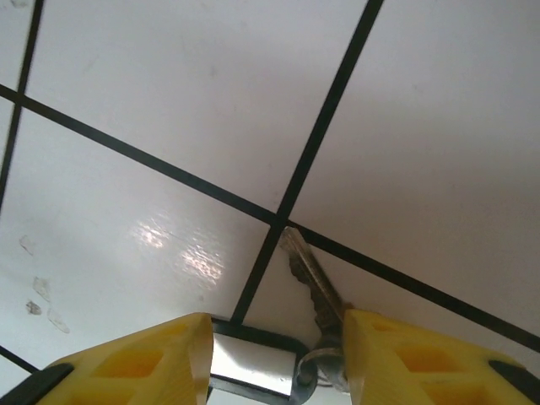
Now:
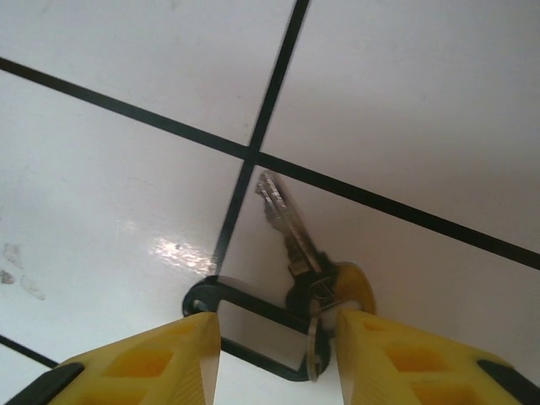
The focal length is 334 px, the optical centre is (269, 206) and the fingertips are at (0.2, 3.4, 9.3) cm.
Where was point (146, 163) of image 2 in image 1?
[175, 217]
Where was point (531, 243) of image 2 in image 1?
out of view
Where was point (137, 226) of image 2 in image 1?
[163, 276]
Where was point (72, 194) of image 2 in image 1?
[101, 239]
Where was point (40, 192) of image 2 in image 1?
[71, 234]
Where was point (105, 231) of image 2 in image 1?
[131, 277]
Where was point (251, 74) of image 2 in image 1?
[284, 146]
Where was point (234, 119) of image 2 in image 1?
[264, 186]
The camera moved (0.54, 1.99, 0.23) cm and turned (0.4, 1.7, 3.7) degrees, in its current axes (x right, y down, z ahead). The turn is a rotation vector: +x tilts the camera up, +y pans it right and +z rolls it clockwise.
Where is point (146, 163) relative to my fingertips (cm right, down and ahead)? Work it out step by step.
Same point in image 1: (175, 217)
Lens distortion: small
Without the rotation = (175, 217) rotated by (-0.4, -1.7, -3.7) degrees = (165, 226)
Parallax in y = 226 − 163 = 63 px
Pixels from centre = 226 − 206 = 20 px
Depth = (focal length × move down − pixels from centre × move ahead) / parallax = (334 × 1.99 − 20 × 0.23) / 63 = (664.66 − 4.6) / 63 = 660.06 / 63 = 10.5 cm
Right of the camera = (x − centre x) × depth / focal length = (146 − 269) × 10.5 / 334 = -3.9 cm
Down from the camera = (y − centre y) × depth / focal length = (163 − 206) × 10.5 / 334 = -1.4 cm
From the fingertips = (right, down, depth) − fingertips = (-3.9, -1.4, 10.5) − (0.2, 3.4, 9.3) = (-4.1, -4.8, 1.2) cm
Would the fingertips close on that exact spot? no
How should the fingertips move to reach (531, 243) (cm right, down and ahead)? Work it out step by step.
Same point in image 1: out of view, so can't triangulate
Depth ≈ 8.6 cm
Right of the camera = (x − centre x) × depth / focal length = (531 − 269) × 8.6 / 334 = 6.7 cm
Down from the camera = (y − centre y) × depth / focal length = (243 − 206) × 8.6 / 334 = 1.0 cm
From the fingertips = (right, down, depth) − fingertips = (6.7, 1.0, 8.6) − (0.2, 3.4, 9.3) = (6.5, -2.4, -0.7) cm
Would the fingertips close on that exact spot? no
